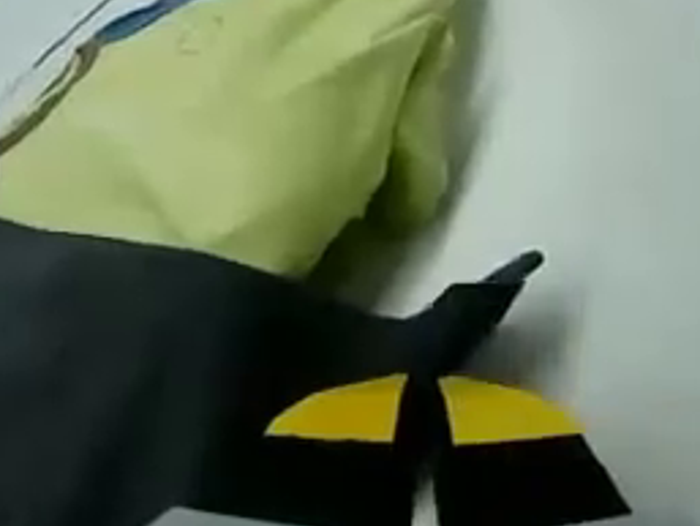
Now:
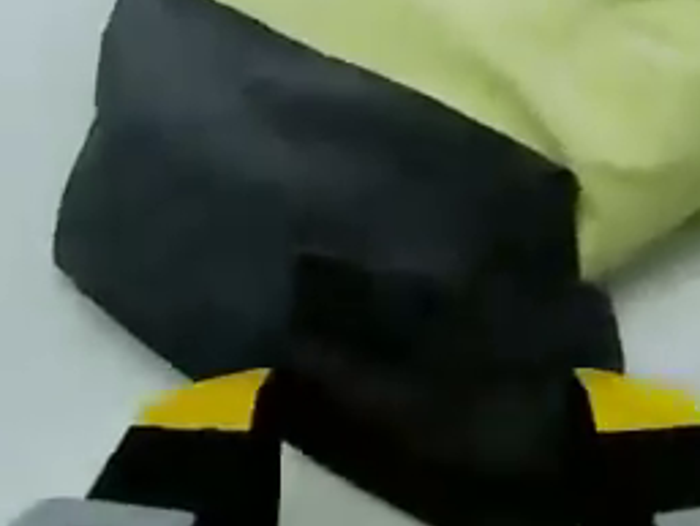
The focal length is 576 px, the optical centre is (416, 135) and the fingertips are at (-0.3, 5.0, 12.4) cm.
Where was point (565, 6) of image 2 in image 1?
[237, 74]
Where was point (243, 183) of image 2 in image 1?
[10, 373]
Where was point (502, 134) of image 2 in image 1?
[145, 246]
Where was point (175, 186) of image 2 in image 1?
out of view
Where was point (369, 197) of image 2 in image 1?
[64, 350]
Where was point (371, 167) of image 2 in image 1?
[68, 322]
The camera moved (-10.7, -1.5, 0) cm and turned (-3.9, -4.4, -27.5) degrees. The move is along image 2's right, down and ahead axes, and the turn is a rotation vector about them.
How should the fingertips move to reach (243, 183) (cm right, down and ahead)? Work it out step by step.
Match in image 1: (10, 373)
Lens distortion: too large to triangulate
Estimated depth ~ 17.0 cm
Right of the camera ~ -5.3 cm
Down from the camera ~ 1.5 cm
From the fingertips = (right, down, depth) - fingertips = (-5.3, 1.5, 17.0) - (-0.3, 5.0, 12.4) = (-5.0, -3.5, 4.6) cm
Would closing now pinch that exact spot? no
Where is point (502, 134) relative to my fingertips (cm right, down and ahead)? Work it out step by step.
Match in image 1: (145, 246)
Lens distortion: too large to triangulate
Estimated depth ~ 18.0 cm
Right of the camera = (x - centre x) * depth / focal length = (502 - 416) * 18.0 / 576 = 2.7 cm
Down from the camera = (y - centre y) * depth / focal length = (134 - 135) * 18.0 / 576 = 0.0 cm
From the fingertips = (right, down, depth) - fingertips = (2.7, 0.0, 18.0) - (-0.3, 5.0, 12.4) = (3.0, -5.0, 5.6) cm
Would closing now pinch that exact spot? no
